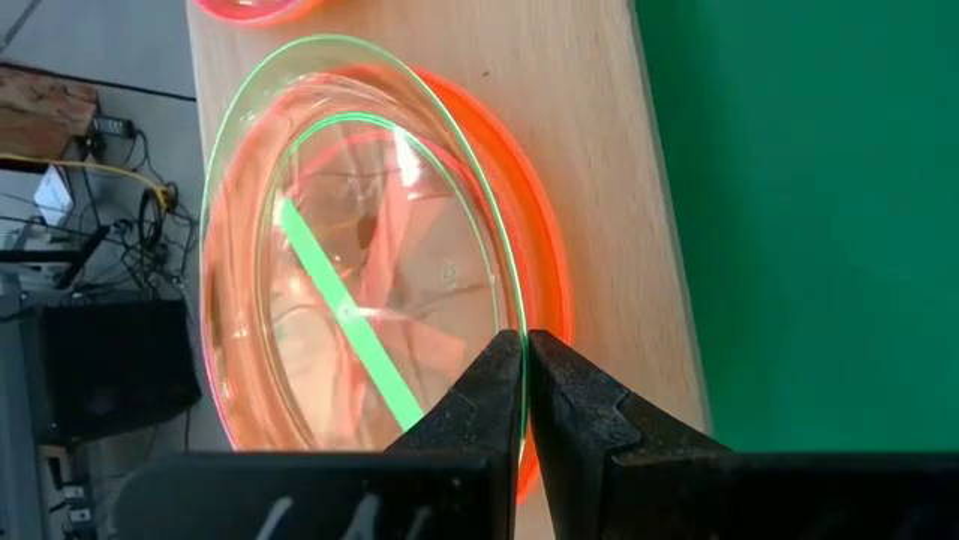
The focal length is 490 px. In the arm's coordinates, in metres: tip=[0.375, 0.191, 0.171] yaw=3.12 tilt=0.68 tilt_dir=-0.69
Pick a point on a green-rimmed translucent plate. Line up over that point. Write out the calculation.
Green-rimmed translucent plate: pixel (360, 300)
Spot straight below the gripper: (679, 326)
Error right in the image ≈ -0.065 m
Error up in the image ≈ 0.014 m
Image right, in the arm's axes = (cos(yaw), sin(yaw)) = (cos(3.12), sin(3.12)) = (-1.000, 0.022)
Image up, in the arm's axes = (-sin(yaw), cos(yaw)) = (-0.022, -1.000)
Move = error right × image right + error up × image up = -0.065 × (-1.000, 0.022) + 0.014 × (-0.022, -1.000) = (0.065, -0.015) m
Goal = tip + move = (0.375, 0.191) + (0.065, -0.015) = (0.440, 0.176) m
Distance to move = √(0.065² + (-0.015)²) = 0.067 m
Lined up before moving (within 0.02 m)? 0.067 ≥ 0.02, so no
